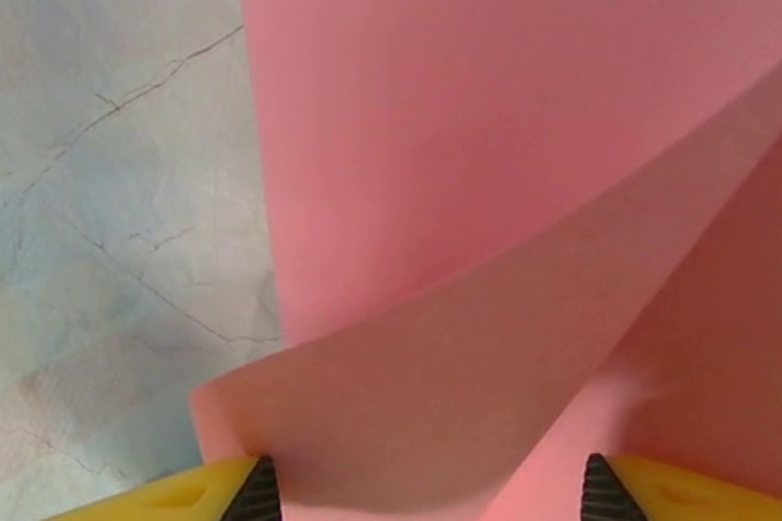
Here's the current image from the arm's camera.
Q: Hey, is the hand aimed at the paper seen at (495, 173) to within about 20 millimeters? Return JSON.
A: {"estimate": false}
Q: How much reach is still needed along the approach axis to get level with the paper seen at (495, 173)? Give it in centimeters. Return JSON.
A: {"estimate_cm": 1.6}
